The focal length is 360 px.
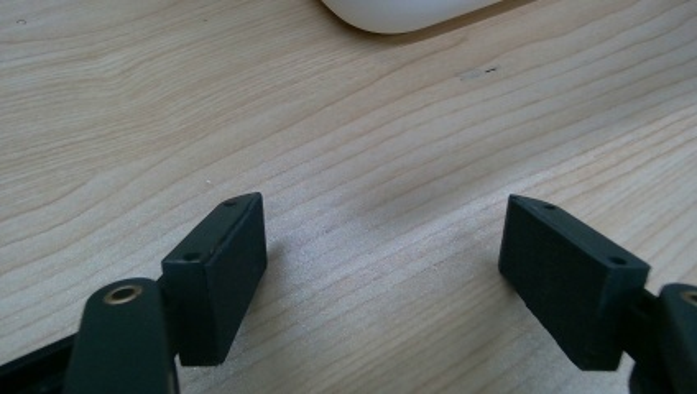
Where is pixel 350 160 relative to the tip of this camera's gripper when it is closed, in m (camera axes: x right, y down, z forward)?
(-0.009, -0.020, 0.011)

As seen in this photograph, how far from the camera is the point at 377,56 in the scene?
15.0 centimetres

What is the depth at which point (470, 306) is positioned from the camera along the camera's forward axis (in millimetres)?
100

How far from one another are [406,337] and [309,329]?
1.04 inches

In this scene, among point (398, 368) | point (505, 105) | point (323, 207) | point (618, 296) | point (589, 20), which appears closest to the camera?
point (618, 296)

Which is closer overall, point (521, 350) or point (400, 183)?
point (521, 350)

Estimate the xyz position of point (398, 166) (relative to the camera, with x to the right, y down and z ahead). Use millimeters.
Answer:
(17, -11, 123)

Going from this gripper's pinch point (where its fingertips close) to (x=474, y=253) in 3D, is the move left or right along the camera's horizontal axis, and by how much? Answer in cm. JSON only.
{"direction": "right", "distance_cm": 2.8}

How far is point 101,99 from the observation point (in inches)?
5.43

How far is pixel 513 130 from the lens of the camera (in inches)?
5.15

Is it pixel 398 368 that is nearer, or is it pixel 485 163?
pixel 398 368

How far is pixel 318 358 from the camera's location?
9.4cm

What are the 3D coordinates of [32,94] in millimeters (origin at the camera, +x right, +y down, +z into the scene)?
(-124, -40, 139)

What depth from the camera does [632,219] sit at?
0.11 meters

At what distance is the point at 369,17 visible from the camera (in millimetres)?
141

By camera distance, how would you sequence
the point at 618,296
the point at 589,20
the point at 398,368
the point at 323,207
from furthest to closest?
the point at 589,20 → the point at 323,207 → the point at 398,368 → the point at 618,296

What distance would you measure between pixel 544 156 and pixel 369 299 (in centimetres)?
8.0

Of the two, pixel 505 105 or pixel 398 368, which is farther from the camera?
pixel 505 105

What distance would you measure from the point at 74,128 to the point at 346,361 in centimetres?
12.7

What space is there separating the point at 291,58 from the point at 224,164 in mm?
57

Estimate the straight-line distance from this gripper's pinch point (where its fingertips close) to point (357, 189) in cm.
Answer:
1.3

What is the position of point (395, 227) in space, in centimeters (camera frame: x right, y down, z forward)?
(1.5, 0.9, 11.2)

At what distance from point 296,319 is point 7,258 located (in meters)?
0.09

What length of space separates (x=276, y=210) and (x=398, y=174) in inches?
1.67

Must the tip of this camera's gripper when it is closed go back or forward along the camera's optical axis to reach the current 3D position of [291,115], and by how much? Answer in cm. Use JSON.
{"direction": "forward", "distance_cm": 2.1}

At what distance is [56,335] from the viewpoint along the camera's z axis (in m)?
0.10

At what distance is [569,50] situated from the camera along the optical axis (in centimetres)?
15.2
